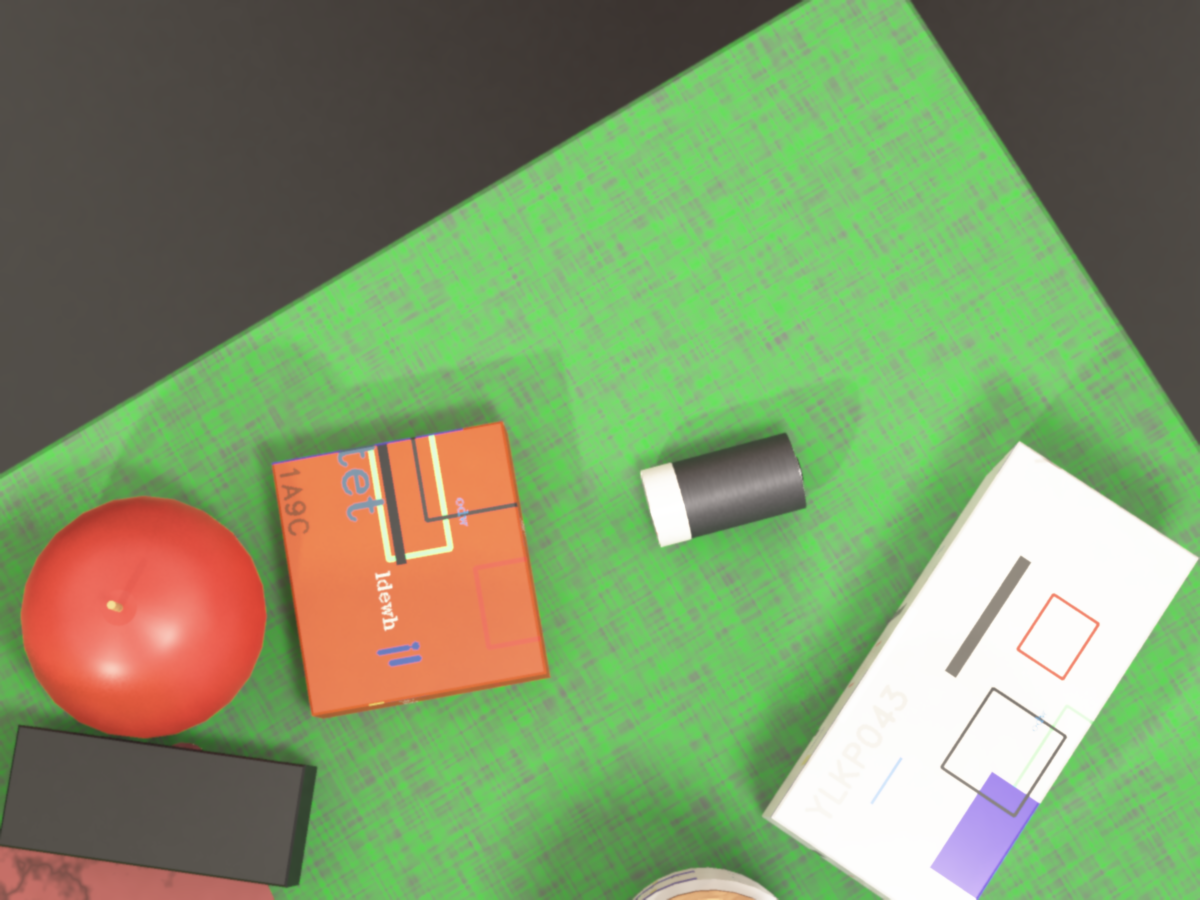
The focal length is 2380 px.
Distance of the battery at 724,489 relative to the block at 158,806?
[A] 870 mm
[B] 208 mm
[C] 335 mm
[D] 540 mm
B

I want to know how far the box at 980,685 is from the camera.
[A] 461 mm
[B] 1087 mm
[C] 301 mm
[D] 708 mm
D

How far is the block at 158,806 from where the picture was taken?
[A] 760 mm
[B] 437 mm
A

